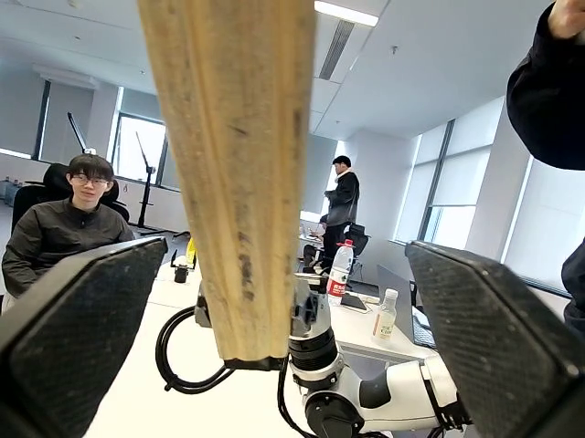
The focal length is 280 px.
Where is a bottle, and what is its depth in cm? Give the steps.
Pixel: (344, 257)
Edge pixels: (333, 295), (348, 240)
Size in the image = sqrt((348 - 333)^2 + (295 - 240)^2) = 57 px
Real size ≈ 24.7 cm
Distance from the camera = focal length * real size / size in the image = 280 * 24.7 / 57 = 121.3 cm
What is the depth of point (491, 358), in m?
0.070
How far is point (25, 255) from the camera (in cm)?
111.7
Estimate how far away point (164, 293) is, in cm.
95.4
